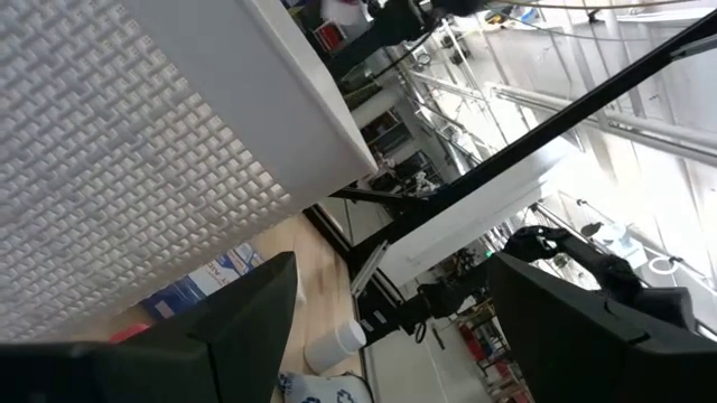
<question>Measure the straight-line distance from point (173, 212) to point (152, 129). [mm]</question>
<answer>That's roughly 26 millimeters.</answer>
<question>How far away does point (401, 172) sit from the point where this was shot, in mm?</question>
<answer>It's about 3999 millimeters away.</answer>
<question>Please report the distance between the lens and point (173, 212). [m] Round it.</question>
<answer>The depth is 0.11 meters.</answer>
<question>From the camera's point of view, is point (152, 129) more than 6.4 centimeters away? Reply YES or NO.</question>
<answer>YES</answer>
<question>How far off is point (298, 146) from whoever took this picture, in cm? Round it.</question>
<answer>Point (298, 146) sits about 10 centimeters away.</answer>
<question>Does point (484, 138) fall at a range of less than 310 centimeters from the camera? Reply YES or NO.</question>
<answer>NO</answer>
